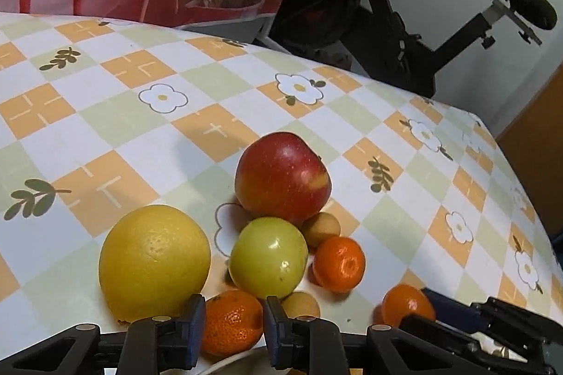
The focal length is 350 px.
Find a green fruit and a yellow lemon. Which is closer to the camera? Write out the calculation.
Green fruit: pixel (271, 251), depth ~ 18.2 cm
Yellow lemon: pixel (155, 255), depth ~ 15.3 cm
Comparison: 15.3 < 18.2
Answer: yellow lemon
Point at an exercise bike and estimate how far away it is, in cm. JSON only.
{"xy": [322, 10], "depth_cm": 108.8}
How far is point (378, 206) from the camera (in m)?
0.28
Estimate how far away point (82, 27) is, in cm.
32.7
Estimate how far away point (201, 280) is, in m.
0.17
